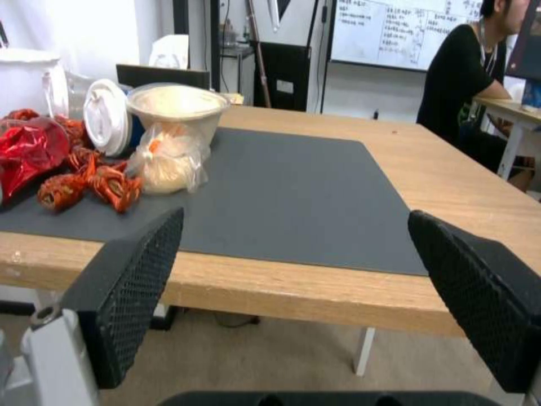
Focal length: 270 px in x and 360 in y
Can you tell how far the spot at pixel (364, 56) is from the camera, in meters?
About 2.416 m

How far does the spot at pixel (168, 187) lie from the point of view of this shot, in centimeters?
About 33.8 cm

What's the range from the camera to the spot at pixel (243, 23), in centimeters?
About 250.3 cm

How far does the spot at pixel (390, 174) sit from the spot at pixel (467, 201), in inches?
About 4.3 in

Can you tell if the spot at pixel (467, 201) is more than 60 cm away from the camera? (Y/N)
N

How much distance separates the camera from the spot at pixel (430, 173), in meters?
About 0.464 m

